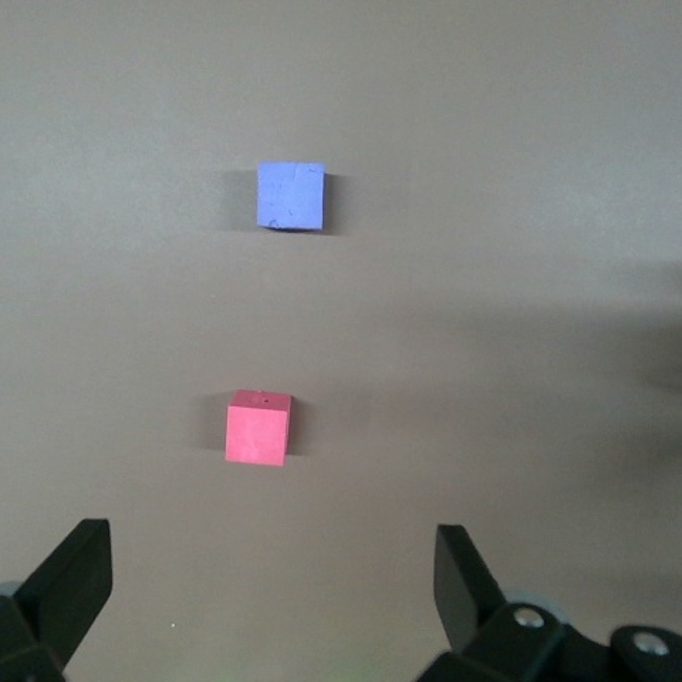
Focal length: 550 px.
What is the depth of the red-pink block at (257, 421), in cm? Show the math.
Actual span ≈ 7.5 cm
Edge pixels: (254, 462), (260, 391)
Apparent span = √((260 - 254)² + (462 - 391)²) = 71 px
Depth = focal length × actual span / apparent span = 550 × 7.5 / 71 = 58.1 cm
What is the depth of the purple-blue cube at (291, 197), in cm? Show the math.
Actual span ≈ 6.1 cm
Edge pixels: (291, 162), (291, 229)
Apparent span = 229 - 162 = 67 px
Depth = focal length × actual span / apparent span = 550 × 6.1 / 67 = 50.1 cm
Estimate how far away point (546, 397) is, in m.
0.600
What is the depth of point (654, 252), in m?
0.570
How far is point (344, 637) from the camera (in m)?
0.658
